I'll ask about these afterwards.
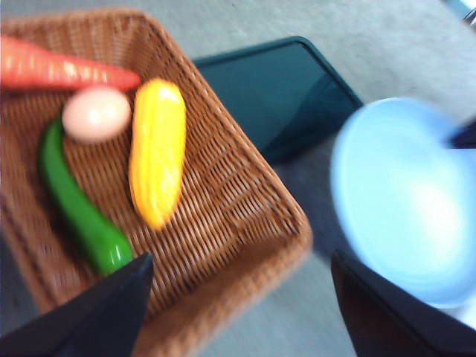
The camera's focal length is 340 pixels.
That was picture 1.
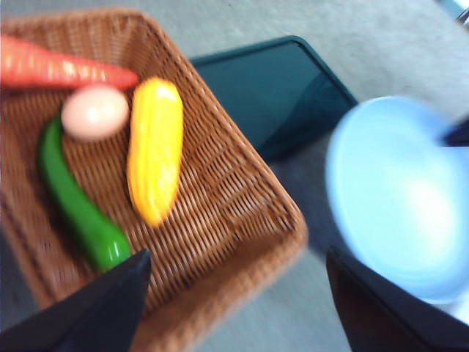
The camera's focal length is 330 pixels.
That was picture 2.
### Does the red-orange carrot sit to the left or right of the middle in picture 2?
left

